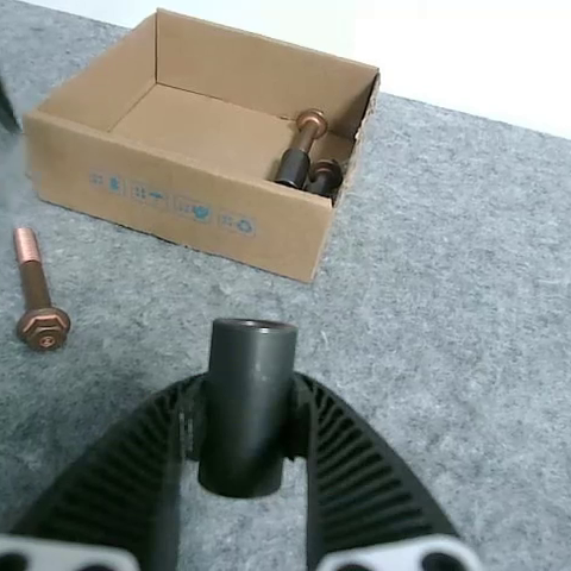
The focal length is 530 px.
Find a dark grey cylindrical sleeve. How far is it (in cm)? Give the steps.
Pixel: (251, 345)
Edges: (209, 404), (286, 412)
Span in pixels = sqrt((286 - 209)^2 + (412 - 404)^2) = 77 px
Actual span: about 1.7 cm
Distance = focal length * actual span / span in pixels = 530 * 1.7 / 77 = 11.7 cm
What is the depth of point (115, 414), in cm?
20.8
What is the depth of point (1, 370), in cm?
21.4
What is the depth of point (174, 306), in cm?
25.0
